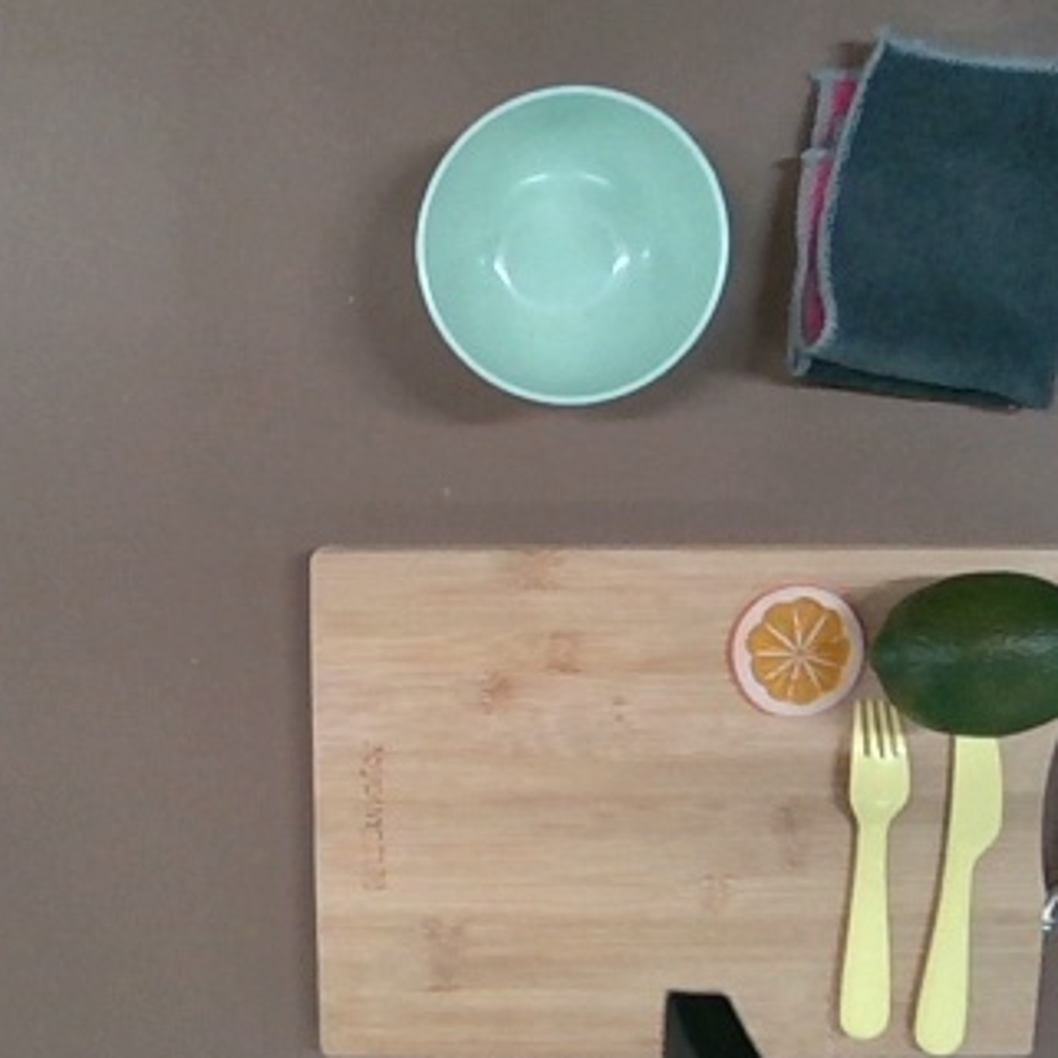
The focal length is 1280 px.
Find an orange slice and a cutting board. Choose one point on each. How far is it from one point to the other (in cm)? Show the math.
Orange slice: pixel (795, 650), depth ≈ 55.0 cm
Cutting board: pixel (568, 832), depth ≈ 57.2 cm
Offset across the image ≈ 12.6 cm
Depth offset = 57.2 − 55.0 = 2.2 cm
Distance = √(offset across the image² + depth offset²) = √(12.6² + 2.2²) = 12.8 cm
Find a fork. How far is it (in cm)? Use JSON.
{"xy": [878, 726], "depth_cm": 55.3}
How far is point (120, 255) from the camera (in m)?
0.55
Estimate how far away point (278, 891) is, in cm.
59.3
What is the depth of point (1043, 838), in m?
0.57
